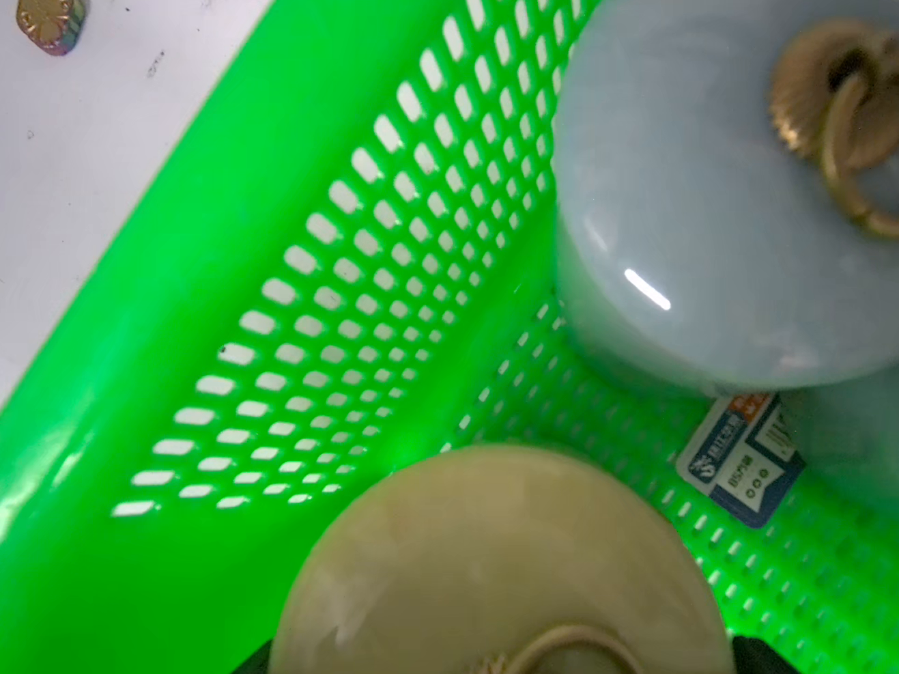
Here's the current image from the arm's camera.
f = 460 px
Horizontally speaking, would a leftward step take the gripper away from the lid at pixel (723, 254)? Answer yes or no. -> yes
Looking at the image, are the gripper's fingertips to the left or to the right of the basket at pixel (310, 328)? -> right
gripper goes 20mm forward, fingertips past the basket at pixel (310, 328)? Answer yes or no. -> no
